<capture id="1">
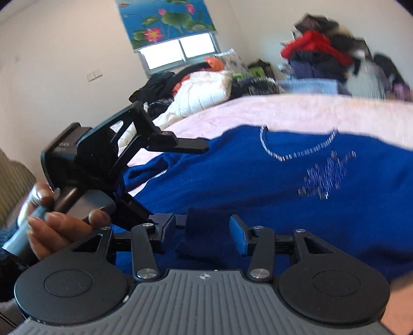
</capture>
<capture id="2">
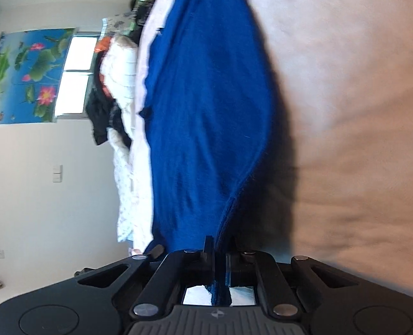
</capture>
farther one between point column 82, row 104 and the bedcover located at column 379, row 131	point column 82, row 104
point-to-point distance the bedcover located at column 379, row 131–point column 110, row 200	2.465 m
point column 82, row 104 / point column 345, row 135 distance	2.689 m
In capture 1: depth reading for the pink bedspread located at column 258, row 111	0.619 m
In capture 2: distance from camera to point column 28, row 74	1.970 m
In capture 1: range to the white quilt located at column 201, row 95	0.857 m
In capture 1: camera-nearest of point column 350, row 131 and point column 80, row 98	point column 350, row 131
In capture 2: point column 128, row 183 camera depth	1.110 m
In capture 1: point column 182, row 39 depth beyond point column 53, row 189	1.942 m
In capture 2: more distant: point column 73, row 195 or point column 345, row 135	point column 73, row 195
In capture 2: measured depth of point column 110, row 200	2.282 m
